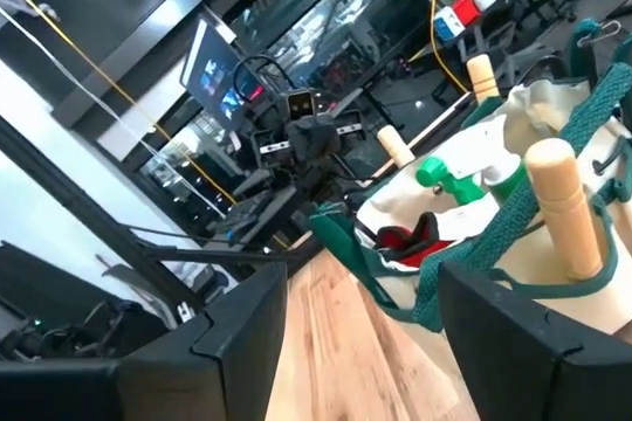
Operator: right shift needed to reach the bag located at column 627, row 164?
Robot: yes
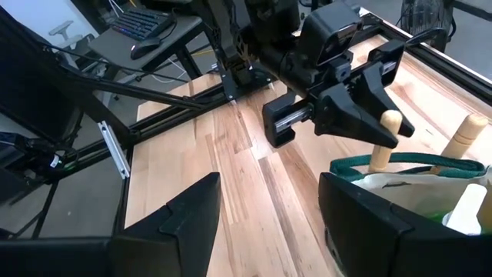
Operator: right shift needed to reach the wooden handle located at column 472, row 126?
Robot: yes
